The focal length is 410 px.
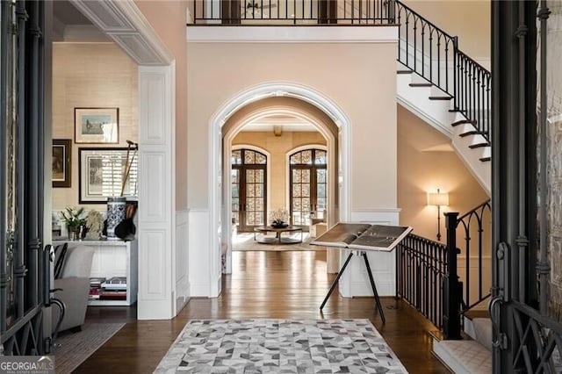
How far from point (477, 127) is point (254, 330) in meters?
4.08

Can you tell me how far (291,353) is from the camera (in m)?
3.43

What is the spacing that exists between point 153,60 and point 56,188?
2.50 metres

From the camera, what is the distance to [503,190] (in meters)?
2.05

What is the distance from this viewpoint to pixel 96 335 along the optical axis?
390 centimetres

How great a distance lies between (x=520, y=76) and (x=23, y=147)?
2221 mm

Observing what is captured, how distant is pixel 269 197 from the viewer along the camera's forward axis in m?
13.8

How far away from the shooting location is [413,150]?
753 centimetres

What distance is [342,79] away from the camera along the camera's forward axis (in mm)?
5406

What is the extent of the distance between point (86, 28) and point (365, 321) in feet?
15.7

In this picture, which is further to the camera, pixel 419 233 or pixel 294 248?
pixel 294 248

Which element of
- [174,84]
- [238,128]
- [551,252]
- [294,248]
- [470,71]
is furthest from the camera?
[294,248]

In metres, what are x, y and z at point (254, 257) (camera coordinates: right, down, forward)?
(-0.56, 1.47, 8.55)

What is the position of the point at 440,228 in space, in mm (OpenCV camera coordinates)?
(2986, 781, 7691)

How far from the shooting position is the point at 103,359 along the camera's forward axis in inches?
131

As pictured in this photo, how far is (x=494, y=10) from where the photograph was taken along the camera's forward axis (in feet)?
6.95

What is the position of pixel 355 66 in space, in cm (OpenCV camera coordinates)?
(97, -159, 539)

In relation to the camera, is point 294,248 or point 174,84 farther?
point 294,248

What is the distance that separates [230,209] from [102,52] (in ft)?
10.6

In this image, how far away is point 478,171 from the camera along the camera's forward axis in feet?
18.6

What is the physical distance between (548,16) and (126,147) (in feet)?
16.3

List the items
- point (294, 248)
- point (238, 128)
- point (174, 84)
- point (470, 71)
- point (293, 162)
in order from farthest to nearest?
point (293, 162) → point (294, 248) → point (238, 128) → point (470, 71) → point (174, 84)

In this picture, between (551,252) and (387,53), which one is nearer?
(551,252)
